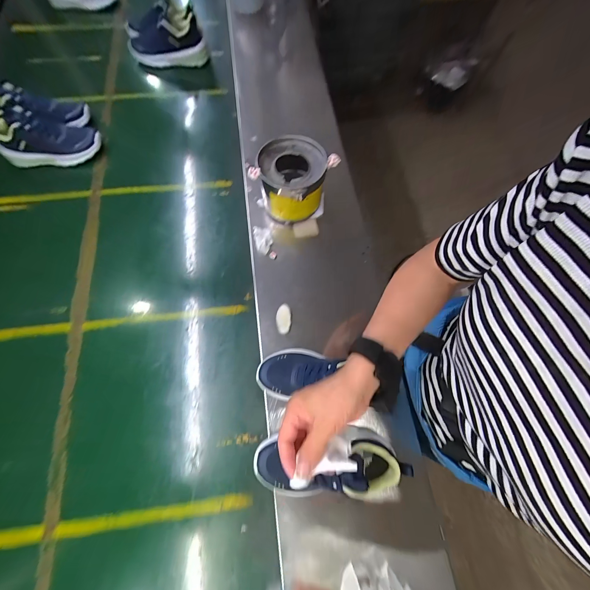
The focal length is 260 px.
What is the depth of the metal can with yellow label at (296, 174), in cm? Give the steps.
Endpoints: (291, 135), (291, 223)
Physical size ≈ 19.0 cm
Apparent size = 223 - 135 = 88 px
Distance = focal length × physical size / apparent size = 260 × 19.0 / 88 = 56.1 cm
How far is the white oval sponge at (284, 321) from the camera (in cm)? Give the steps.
Endpoints: (283, 303), (283, 335)
Physical size ≈ 6.4 cm
Apparent size = 335 - 303 = 32 px
Distance = focal length × physical size / apparent size = 260 × 6.4 / 32 = 52.0 cm
